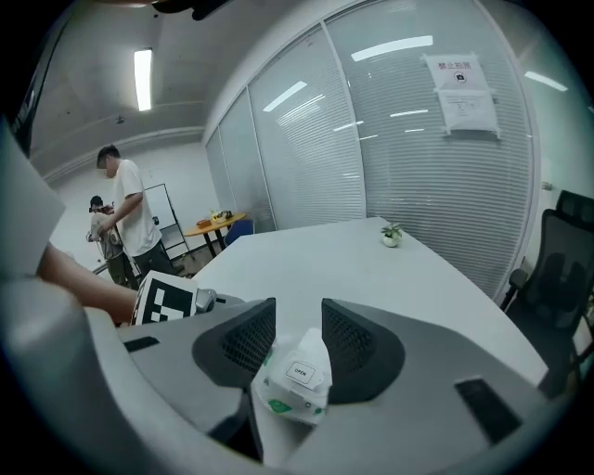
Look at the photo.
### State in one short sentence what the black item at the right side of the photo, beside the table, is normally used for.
It is a chair, normally used for sitting on.

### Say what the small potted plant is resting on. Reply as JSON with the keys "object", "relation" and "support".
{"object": "small potted plant", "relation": "on", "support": "white table"}

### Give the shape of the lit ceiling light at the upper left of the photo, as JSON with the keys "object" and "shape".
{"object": "ceiling light", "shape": "long rectangle"}

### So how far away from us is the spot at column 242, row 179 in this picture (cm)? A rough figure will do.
approx. 204 centimetres

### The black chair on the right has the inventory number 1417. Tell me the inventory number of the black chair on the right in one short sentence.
The black chair's inventory number is 1417.

